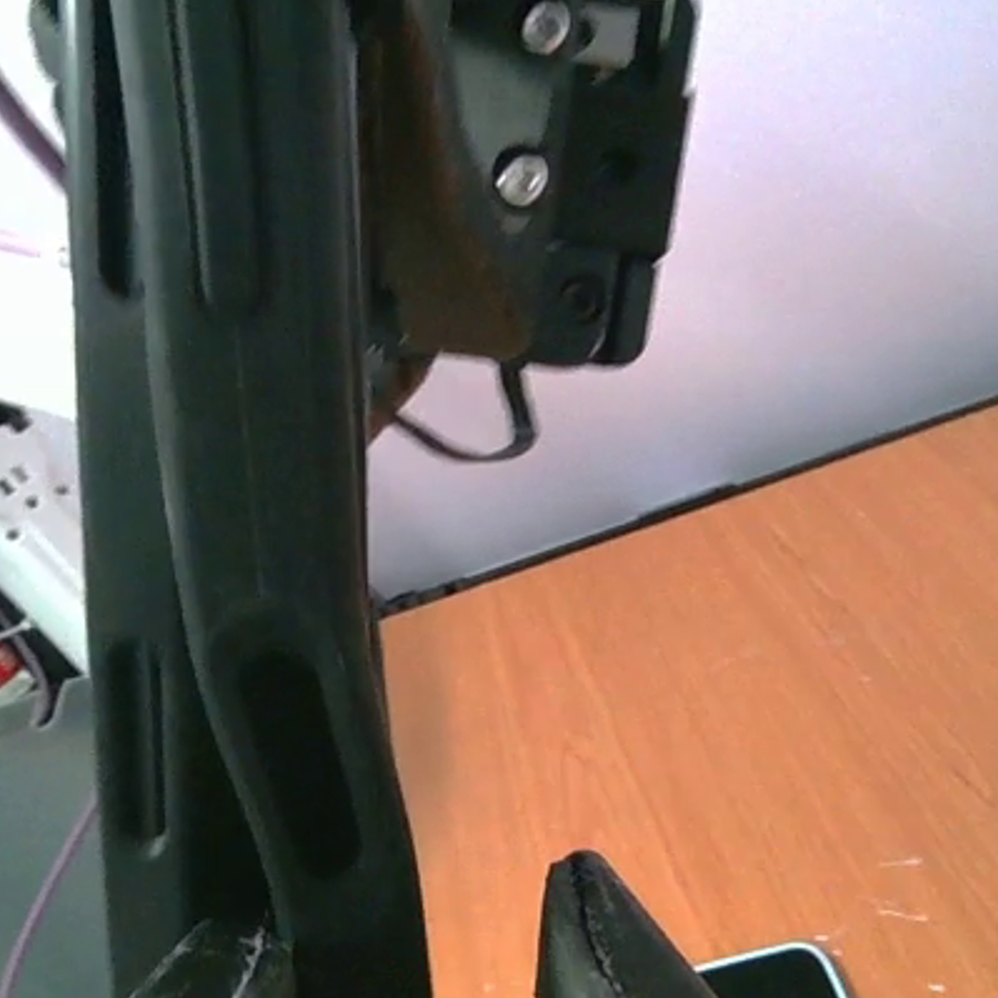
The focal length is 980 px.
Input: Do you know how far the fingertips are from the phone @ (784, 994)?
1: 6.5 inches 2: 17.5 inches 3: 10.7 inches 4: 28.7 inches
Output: 2
